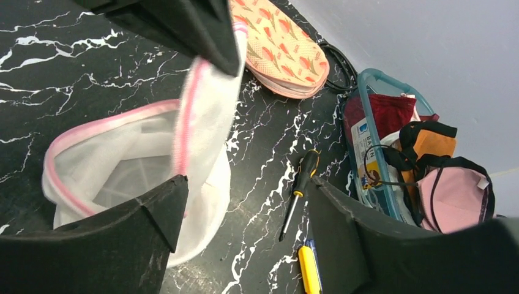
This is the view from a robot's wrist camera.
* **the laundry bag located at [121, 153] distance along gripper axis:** 9.6 cm.
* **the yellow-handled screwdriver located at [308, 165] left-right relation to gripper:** Right.
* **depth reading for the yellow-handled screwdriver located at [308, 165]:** 41.7 cm.
